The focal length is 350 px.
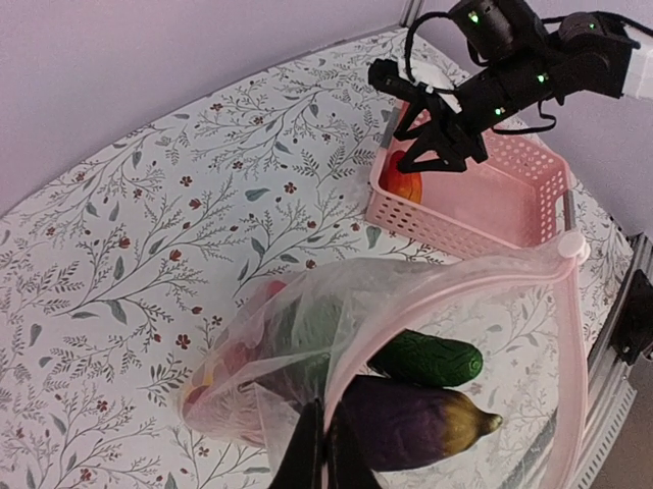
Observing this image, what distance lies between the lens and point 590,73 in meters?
0.215

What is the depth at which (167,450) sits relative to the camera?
301mm

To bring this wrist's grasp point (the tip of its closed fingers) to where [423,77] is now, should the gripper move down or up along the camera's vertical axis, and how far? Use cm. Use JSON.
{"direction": "up", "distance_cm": 21.3}

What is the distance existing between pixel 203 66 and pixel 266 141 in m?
0.169

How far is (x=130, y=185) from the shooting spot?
1.402ft

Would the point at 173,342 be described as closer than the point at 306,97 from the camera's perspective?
Yes

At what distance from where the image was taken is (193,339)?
0.358m

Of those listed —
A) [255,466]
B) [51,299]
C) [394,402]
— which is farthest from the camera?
[51,299]

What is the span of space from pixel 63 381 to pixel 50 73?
0.374 meters

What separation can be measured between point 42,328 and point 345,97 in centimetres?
56.7

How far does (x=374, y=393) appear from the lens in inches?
7.72

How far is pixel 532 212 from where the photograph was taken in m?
0.497

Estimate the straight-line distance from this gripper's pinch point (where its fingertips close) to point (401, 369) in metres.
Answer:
0.123

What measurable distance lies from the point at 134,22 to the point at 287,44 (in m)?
0.294

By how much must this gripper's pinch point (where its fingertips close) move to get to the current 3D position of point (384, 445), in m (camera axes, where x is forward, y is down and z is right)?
(0.083, 0.068, 0.035)

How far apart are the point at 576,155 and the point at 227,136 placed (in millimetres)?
674

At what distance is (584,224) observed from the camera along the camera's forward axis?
20.13 inches

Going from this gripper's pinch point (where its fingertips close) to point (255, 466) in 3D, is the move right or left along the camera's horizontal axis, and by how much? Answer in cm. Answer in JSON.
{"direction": "left", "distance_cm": 7.2}

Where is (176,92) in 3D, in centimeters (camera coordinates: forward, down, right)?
(48.2, -23.4, -23.2)

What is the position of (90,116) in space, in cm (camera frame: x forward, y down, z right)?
(39.9, -17.7, -33.3)

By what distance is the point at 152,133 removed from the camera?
46.8 centimetres

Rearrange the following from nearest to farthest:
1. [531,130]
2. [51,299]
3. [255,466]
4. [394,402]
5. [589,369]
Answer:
[394,402], [255,466], [51,299], [589,369], [531,130]

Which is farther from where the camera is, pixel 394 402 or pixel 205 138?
pixel 205 138

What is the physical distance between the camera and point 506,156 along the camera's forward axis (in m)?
0.499

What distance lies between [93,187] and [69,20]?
234mm

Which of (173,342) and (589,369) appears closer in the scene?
(173,342)

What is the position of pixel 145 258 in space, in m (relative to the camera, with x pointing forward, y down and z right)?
(0.389, 0.022, -0.218)
